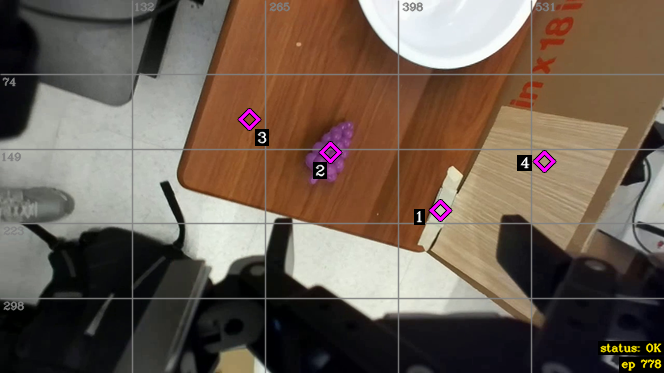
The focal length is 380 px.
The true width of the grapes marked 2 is 38 mm.
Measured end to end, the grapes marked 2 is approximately 85 mm.
